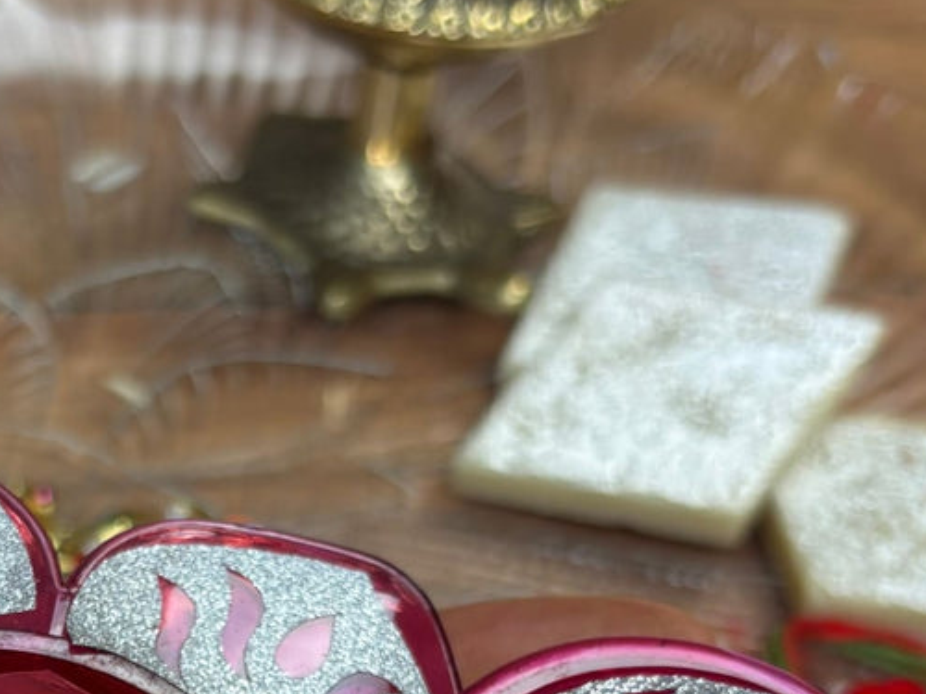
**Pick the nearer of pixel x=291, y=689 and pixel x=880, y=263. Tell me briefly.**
Looks like pixel x=291, y=689.

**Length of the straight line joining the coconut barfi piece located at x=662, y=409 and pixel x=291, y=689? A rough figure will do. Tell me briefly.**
10 cm

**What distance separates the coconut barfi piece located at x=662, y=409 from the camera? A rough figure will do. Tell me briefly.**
About 31 cm from the camera.

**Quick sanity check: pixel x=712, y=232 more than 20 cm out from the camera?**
yes

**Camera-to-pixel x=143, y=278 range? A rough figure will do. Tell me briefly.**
34 cm.

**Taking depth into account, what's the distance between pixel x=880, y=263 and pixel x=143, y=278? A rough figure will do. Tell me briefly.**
Straight line: 9 cm.

